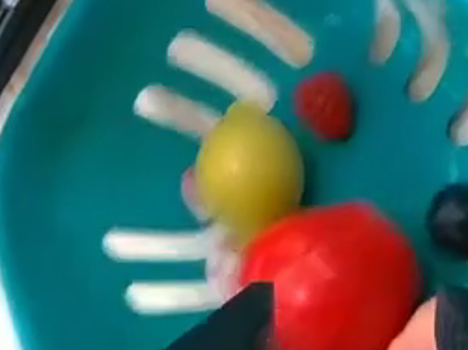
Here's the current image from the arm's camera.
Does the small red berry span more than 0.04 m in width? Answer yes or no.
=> No
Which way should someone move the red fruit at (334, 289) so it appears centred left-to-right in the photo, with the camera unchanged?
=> Left
